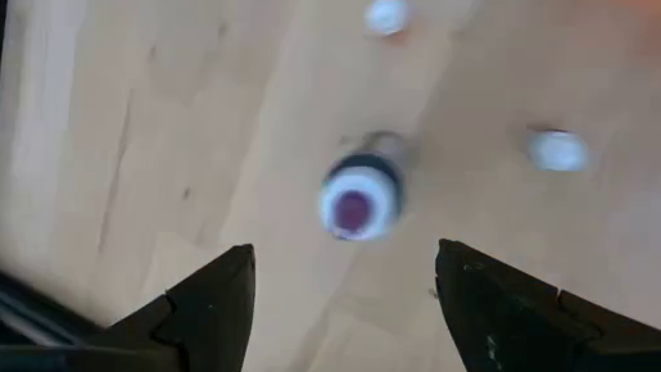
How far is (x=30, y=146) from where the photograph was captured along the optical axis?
319mm

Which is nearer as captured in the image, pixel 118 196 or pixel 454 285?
pixel 454 285

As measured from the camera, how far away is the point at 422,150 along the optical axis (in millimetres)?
251

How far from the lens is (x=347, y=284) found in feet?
0.941

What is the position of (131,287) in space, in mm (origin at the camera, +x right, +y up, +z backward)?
(-166, -85, -335)

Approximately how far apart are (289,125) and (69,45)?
0.574 feet

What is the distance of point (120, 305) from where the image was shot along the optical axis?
0.344 m

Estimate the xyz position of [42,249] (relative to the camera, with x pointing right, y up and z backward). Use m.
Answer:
(-0.253, -0.056, -0.348)

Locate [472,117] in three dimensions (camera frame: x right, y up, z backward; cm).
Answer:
(8.0, 3.9, -23.9)

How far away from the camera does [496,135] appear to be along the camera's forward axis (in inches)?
9.41

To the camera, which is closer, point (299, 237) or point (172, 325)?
point (172, 325)

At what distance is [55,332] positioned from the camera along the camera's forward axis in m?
0.351

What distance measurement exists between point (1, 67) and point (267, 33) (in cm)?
22.3

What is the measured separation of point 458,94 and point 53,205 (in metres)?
0.325

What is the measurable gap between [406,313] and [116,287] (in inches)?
9.38

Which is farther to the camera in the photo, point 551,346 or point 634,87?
point 634,87

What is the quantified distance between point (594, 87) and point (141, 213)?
305 mm

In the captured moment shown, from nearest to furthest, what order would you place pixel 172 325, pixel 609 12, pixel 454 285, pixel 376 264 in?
pixel 172 325, pixel 454 285, pixel 609 12, pixel 376 264

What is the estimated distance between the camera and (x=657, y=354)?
0.049 metres

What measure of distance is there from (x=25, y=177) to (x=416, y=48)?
32.6cm

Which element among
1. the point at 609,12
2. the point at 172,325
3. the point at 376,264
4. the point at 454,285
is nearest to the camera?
the point at 172,325

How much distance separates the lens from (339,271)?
0.286 meters

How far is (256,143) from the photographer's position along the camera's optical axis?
0.900 feet
